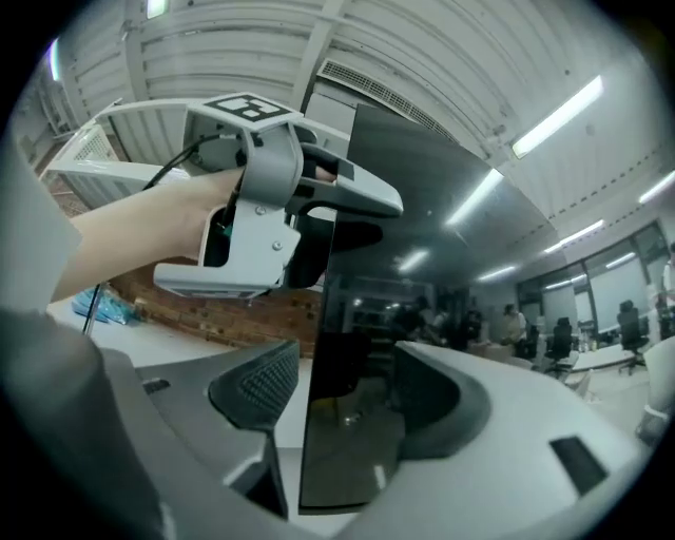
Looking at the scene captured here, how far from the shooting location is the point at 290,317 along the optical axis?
2.705ft

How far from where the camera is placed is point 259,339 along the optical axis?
2.415 feet

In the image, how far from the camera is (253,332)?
733 millimetres

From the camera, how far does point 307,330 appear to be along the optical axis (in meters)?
0.839

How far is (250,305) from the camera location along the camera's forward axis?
0.763 metres

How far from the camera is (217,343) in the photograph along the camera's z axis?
2.120 ft
